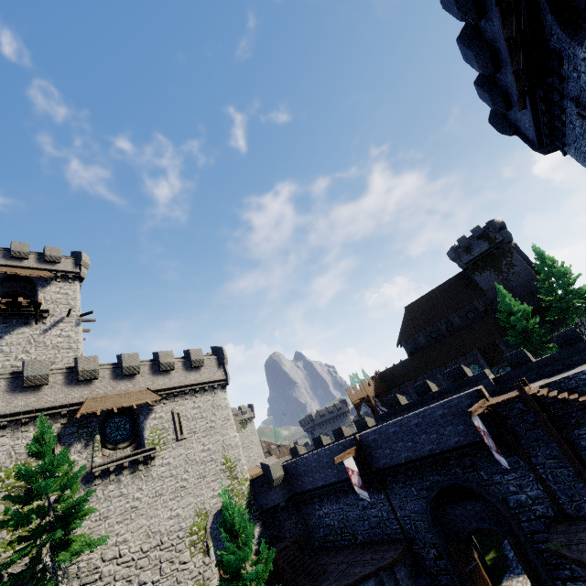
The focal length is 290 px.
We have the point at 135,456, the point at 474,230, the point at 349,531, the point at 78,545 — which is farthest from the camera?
the point at 474,230

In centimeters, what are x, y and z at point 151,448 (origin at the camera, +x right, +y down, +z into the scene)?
(-1077, 1181, 2230)

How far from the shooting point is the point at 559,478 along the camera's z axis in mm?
15344

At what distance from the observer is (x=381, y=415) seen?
25562mm

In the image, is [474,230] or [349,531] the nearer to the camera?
[349,531]

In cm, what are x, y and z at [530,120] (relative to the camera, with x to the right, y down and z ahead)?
(1095, -796, 1351)

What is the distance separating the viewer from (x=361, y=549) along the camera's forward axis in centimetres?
2147

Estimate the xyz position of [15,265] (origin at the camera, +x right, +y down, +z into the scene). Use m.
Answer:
(-26.96, -2.62, 28.42)

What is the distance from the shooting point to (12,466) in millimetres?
17641

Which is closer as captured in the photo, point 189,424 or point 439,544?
point 439,544

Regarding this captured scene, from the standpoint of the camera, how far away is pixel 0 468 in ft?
56.7

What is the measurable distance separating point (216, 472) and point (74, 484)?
10.7 metres

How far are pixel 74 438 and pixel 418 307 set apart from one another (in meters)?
47.9

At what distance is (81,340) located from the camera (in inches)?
1141

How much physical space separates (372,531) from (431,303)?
35.2 metres

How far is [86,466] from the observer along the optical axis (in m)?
19.8

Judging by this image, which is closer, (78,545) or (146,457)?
(78,545)

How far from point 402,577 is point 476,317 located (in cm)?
3421

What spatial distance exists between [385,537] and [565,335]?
61.2ft

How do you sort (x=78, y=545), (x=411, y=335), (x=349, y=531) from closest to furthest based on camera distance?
(x=78, y=545)
(x=349, y=531)
(x=411, y=335)

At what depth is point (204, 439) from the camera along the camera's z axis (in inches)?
1014

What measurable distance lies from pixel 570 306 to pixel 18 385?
51.3m

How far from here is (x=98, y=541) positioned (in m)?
14.8
